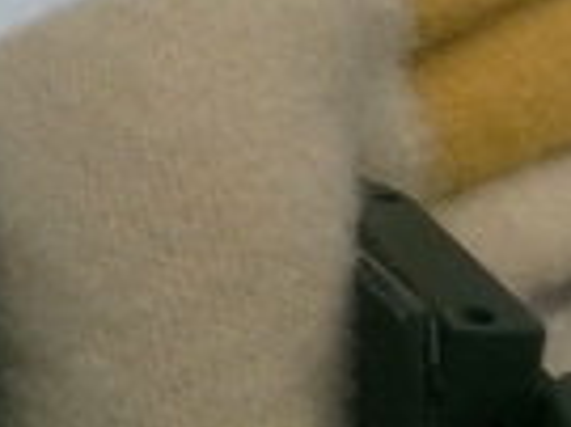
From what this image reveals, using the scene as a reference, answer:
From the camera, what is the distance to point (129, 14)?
89 mm

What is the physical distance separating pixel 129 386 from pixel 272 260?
1.6 cm

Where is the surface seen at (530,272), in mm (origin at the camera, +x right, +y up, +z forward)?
(23, -6, 101)

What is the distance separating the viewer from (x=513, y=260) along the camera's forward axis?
0.329 ft

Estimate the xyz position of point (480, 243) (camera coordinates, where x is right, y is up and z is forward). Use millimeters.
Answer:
(19, -3, 100)

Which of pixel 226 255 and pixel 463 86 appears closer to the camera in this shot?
pixel 226 255

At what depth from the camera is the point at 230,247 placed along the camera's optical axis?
0.263ft

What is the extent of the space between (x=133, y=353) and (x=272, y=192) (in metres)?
0.02

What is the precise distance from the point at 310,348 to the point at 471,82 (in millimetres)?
40

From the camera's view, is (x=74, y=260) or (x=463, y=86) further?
(x=463, y=86)

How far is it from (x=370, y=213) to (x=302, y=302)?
0.53 inches

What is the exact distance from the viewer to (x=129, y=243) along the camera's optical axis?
3.13 inches

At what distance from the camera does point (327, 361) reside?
0.08m

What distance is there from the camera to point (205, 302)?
79 mm

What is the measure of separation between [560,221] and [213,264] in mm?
40

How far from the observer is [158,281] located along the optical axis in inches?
3.09

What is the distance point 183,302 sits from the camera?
0.08 meters

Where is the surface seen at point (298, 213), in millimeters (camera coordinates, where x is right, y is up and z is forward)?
(1, 0, 83)

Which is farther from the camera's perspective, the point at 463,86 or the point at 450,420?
the point at 463,86

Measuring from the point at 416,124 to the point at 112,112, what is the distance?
34 millimetres

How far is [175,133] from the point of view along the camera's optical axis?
83 millimetres
